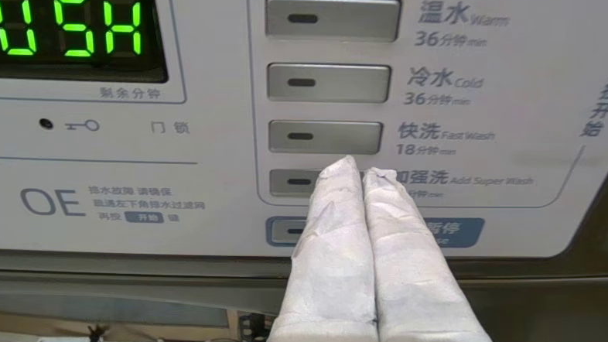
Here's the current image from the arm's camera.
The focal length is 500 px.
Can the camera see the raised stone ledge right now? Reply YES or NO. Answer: NO
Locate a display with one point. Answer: <44, 23>
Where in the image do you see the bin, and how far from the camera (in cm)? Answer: No bin in view, so I can't say.
